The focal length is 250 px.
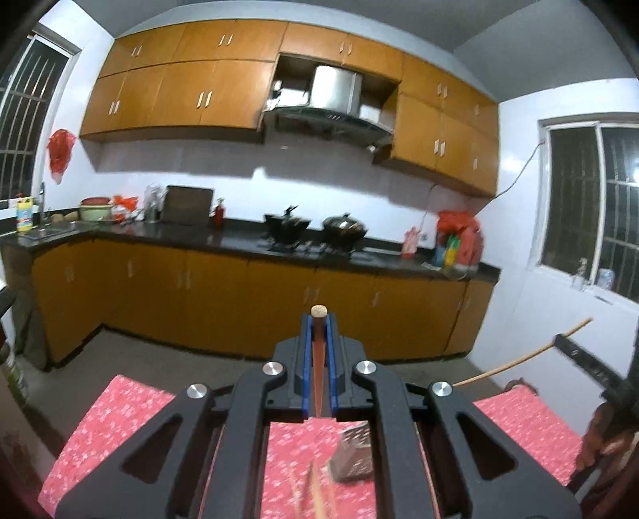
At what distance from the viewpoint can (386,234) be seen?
78.28 inches

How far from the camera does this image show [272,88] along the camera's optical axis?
145.1 centimetres

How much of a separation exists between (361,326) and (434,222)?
3.976 ft

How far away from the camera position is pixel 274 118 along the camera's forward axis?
1388 millimetres

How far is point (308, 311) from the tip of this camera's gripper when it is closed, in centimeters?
133.3

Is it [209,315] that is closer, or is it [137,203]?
[209,315]

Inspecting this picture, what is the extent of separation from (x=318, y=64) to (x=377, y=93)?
1.830 ft

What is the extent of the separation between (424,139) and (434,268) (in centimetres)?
93.3

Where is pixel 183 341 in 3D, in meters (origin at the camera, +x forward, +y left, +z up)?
(1.361, 0.877, -0.525)

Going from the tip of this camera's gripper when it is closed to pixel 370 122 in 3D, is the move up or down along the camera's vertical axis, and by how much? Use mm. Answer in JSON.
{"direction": "up", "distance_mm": 903}

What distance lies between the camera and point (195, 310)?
1321mm

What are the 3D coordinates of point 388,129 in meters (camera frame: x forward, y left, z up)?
(1.380, -0.451, 0.844)

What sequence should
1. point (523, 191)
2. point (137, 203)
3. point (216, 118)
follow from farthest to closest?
1. point (137, 203)
2. point (523, 191)
3. point (216, 118)

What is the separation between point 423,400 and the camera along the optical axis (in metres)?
0.07

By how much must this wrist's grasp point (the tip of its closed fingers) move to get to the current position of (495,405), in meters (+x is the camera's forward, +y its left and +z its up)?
(0.347, -0.513, -0.385)

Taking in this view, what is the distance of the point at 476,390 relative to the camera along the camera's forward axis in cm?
136.3

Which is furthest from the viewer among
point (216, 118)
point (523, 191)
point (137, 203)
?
point (137, 203)

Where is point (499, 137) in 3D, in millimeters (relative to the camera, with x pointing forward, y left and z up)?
(1583, -1663, 1136)

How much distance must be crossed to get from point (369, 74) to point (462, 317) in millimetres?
1959

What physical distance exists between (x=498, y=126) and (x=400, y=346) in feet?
7.07

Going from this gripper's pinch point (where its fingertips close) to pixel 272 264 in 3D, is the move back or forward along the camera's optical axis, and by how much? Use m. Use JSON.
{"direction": "forward", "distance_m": 1.202}

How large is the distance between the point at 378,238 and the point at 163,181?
182.6 centimetres

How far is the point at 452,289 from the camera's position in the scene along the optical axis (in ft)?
5.16

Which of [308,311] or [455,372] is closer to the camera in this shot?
[308,311]

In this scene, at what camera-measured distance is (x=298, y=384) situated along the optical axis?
73 millimetres

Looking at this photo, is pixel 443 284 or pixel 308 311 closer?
pixel 308 311

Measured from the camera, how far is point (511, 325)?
141.9 cm
